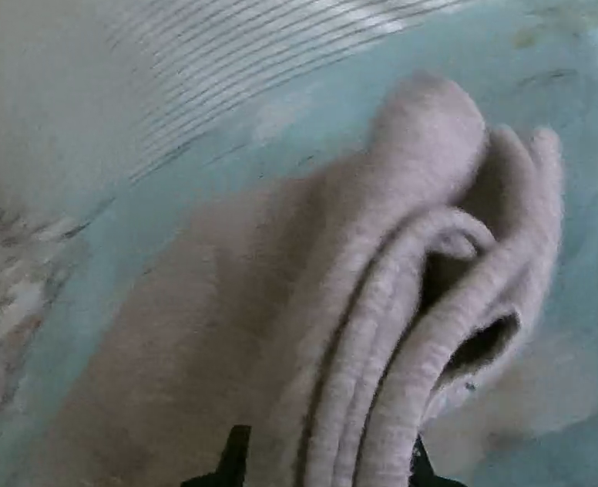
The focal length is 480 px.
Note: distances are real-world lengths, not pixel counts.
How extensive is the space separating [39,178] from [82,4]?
10.48 inches

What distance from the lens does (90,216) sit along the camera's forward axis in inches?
22.85

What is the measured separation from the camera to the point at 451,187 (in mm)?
126

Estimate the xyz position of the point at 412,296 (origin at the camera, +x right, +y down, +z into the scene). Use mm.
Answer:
(26, 12, 104)

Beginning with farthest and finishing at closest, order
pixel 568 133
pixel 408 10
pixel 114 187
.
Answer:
pixel 114 187 → pixel 408 10 → pixel 568 133

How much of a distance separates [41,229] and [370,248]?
0.686 m

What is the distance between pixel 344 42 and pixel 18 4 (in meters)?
0.352

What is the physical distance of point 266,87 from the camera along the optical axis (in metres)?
0.429

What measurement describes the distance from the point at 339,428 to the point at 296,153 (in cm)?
28.7

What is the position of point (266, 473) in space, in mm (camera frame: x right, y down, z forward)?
(-7, 43, 82)

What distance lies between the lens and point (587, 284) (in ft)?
0.506

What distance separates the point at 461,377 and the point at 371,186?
0.053 metres

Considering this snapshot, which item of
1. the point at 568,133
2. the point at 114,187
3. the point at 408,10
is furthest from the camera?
the point at 114,187

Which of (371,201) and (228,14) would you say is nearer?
(371,201)

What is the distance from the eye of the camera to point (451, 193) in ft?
0.411

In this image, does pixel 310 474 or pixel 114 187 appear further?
pixel 114 187

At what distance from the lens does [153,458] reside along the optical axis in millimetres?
138

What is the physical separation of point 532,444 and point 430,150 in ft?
0.333

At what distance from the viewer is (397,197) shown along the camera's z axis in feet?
0.386

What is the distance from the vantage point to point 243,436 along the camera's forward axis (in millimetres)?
97

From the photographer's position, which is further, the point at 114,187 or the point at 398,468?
the point at 114,187

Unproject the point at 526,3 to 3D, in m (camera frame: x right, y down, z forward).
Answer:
(0.151, -0.173, 0.272)

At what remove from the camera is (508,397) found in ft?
0.502
